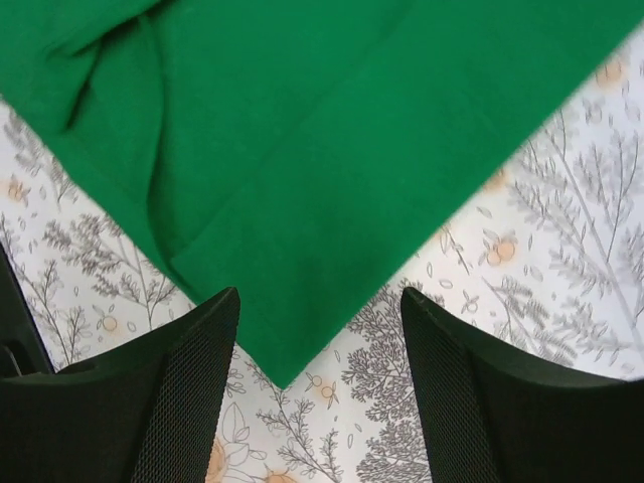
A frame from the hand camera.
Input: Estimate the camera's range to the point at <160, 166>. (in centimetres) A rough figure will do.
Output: 22 centimetres
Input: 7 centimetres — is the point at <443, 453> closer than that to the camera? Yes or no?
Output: no
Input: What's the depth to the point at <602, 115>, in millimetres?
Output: 208 millimetres
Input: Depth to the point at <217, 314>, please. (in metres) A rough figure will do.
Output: 0.12 metres
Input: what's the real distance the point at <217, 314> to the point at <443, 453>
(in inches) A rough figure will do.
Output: 3 inches
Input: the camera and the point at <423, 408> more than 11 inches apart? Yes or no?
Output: no
